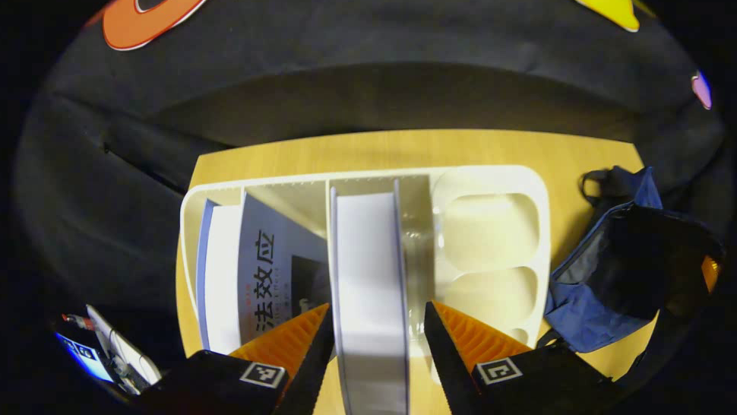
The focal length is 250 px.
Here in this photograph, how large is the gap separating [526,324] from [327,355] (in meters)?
0.174

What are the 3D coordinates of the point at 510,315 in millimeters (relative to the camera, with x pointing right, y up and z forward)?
(122, -108, 164)

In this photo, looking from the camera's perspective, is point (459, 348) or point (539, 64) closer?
point (459, 348)

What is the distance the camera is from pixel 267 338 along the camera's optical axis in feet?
0.302

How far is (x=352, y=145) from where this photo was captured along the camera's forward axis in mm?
416

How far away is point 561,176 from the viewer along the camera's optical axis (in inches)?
13.54

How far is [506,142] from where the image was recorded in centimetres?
37.6

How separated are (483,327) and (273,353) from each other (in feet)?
0.341

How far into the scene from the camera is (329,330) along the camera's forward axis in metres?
0.122

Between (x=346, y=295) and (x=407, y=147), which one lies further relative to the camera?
(x=407, y=147)

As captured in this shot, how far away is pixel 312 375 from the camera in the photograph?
0.080 metres

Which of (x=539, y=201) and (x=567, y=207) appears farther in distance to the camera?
(x=567, y=207)

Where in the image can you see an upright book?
(371,294)

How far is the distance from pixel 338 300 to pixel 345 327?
0.059ft

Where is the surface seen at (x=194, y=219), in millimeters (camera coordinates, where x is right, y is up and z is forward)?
(-202, -16, 225)

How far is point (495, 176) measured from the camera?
6.58 inches

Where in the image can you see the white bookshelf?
(537, 195)

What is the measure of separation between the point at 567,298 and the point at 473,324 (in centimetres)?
29.9

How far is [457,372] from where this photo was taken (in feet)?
0.236
